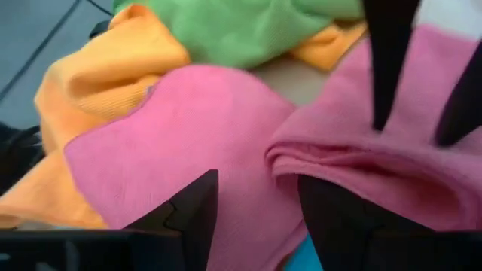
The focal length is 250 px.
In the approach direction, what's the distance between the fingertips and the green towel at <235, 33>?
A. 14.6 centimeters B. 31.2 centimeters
A
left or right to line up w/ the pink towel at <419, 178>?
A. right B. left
A
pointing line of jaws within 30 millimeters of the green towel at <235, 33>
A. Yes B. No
B
